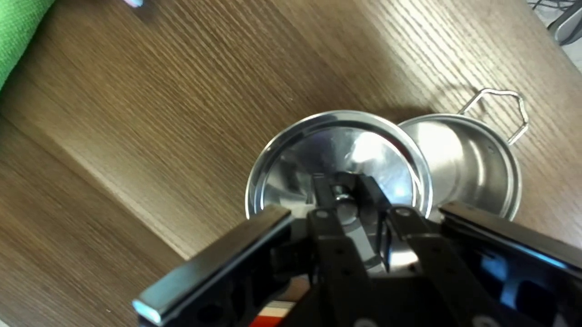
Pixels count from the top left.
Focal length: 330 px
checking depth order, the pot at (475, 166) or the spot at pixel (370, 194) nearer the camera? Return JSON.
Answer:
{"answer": "spot at pixel (370, 194)"}
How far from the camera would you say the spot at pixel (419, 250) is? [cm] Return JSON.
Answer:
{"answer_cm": 9.6}
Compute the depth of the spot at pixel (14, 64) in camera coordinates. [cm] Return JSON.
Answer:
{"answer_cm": 21.5}
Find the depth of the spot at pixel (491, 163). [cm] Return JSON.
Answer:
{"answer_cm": 22.3}
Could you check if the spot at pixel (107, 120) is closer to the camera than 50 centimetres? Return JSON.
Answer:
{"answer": true}
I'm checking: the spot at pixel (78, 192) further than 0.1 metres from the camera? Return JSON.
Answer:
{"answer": true}
